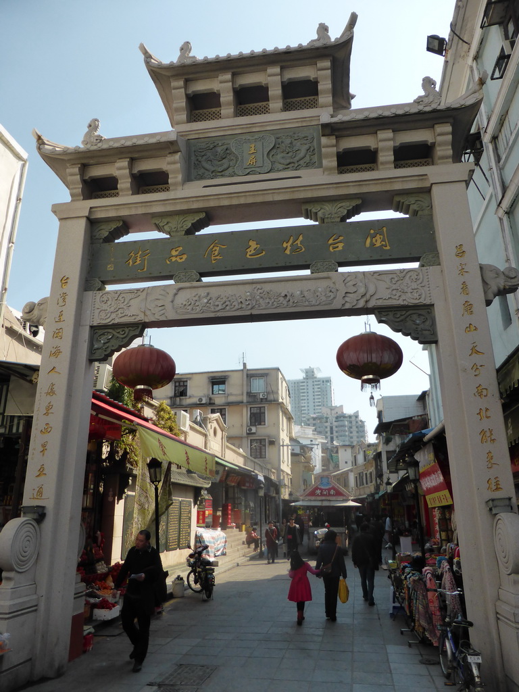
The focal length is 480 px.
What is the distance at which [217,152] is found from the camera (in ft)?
25.1

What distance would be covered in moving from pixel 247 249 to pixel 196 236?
0.81 metres

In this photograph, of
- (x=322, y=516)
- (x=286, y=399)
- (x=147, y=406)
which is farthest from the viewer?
(x=286, y=399)

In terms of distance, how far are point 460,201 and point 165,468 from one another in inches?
318

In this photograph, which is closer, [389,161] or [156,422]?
[389,161]

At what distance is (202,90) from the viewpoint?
7914mm

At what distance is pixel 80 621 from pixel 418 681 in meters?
4.07

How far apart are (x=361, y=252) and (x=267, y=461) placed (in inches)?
1399

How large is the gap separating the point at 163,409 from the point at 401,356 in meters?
9.73

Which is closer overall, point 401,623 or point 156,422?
point 401,623

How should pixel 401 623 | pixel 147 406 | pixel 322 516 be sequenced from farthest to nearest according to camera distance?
pixel 322 516 → pixel 147 406 → pixel 401 623

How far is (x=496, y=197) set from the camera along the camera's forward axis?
8969 mm

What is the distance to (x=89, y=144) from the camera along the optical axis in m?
7.43

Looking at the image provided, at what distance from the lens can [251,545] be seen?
2367 cm

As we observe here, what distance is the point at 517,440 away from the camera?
6520 millimetres

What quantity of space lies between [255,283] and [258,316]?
47 centimetres

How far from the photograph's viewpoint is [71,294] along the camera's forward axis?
6.93 m

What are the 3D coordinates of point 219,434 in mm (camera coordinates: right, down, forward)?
(-2082, 4602, 25062)

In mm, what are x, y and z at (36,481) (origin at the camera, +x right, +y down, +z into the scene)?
(-2856, 1732, 6188)

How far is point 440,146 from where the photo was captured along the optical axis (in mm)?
6875

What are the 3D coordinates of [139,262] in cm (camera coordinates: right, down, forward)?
(-176, -122, 709)

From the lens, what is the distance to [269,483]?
3709 centimetres

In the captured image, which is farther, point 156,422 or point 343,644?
point 156,422
